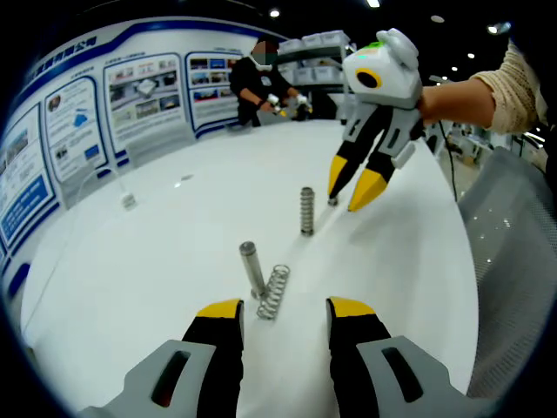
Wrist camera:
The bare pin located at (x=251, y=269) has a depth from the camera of 5.0in.
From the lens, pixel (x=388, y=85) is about 4.7in away.
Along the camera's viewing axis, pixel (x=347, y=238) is 8.0in out.
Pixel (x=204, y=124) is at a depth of 78.3in.
